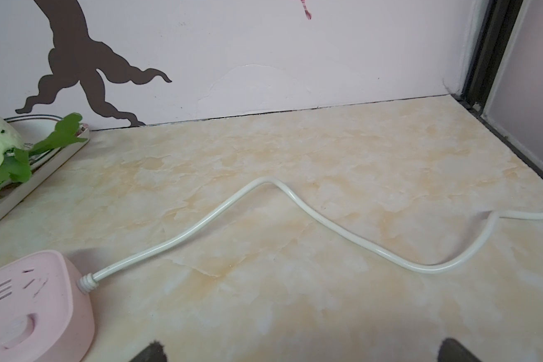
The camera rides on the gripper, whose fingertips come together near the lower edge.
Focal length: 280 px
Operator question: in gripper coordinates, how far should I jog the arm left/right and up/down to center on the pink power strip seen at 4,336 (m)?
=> It's 0.178 meters left and 0.053 meters down in the gripper's frame.
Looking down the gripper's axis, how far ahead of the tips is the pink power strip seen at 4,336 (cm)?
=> Estimated 5.0 centimeters.
